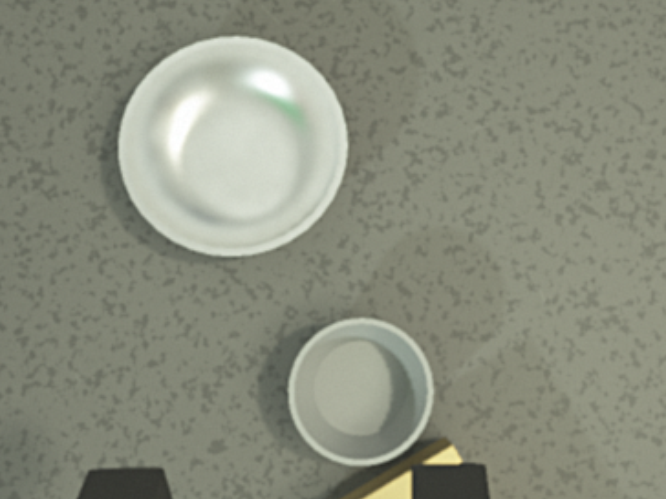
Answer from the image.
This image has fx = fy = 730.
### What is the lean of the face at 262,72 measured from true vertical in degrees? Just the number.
41

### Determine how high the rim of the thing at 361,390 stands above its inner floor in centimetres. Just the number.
2.3

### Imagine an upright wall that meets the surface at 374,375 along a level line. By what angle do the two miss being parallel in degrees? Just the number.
90

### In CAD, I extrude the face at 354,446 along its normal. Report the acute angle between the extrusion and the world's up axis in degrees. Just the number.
74

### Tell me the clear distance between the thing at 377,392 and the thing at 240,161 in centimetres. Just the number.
3.7

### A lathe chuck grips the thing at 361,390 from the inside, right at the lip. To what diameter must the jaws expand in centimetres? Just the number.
5.2

